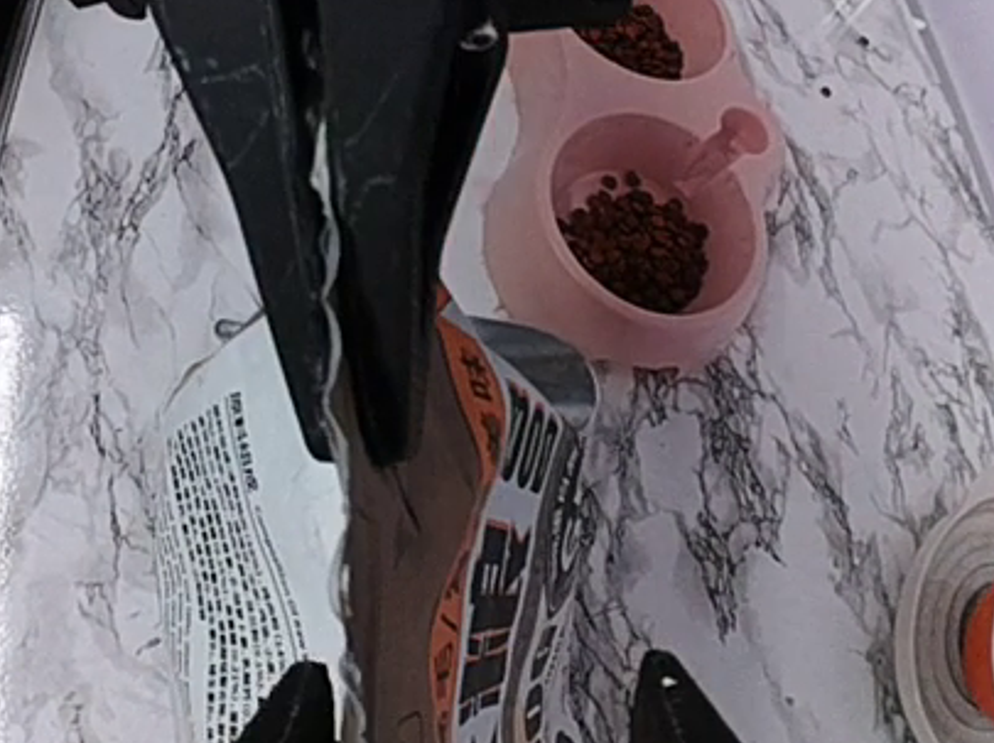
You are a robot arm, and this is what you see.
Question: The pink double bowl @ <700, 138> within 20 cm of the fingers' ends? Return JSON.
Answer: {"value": false}

